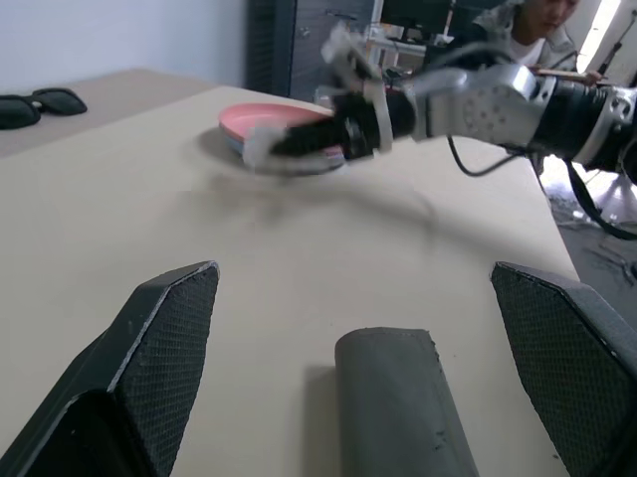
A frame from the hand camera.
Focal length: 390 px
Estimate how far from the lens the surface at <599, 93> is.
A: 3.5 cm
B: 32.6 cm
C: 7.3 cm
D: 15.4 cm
B

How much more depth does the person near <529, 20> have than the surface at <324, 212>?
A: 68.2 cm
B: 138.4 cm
A

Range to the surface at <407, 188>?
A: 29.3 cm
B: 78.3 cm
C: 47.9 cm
C

